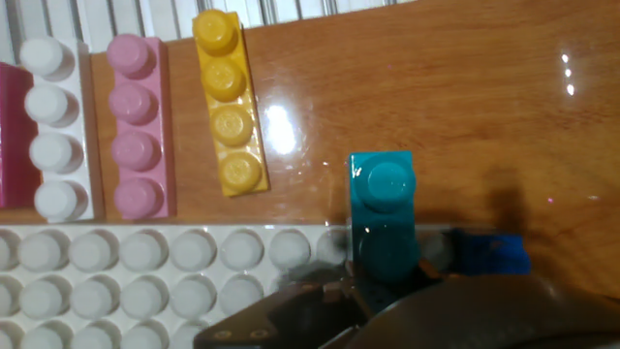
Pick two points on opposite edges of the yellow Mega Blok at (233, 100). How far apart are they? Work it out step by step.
Physical size: about 3.0 cm
Edge pixels: (209, 105), (253, 97)
Size in pixels = sqrt((253 - 209)^2 + (105 - 97)^2) = 45 px
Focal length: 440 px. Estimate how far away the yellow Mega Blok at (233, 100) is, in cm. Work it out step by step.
Distance from the camera = focal length * physical size / size in pixels = 440 * 3.0 / 45 = 29.3 cm
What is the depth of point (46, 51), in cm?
27.8
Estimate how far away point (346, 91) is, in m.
0.32
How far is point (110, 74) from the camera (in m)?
0.32
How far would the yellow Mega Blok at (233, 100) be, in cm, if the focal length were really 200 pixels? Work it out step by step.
Distance from the camera = focal length * physical size / size in pixels = 200 * 3.0 / 45 = 13.3 cm
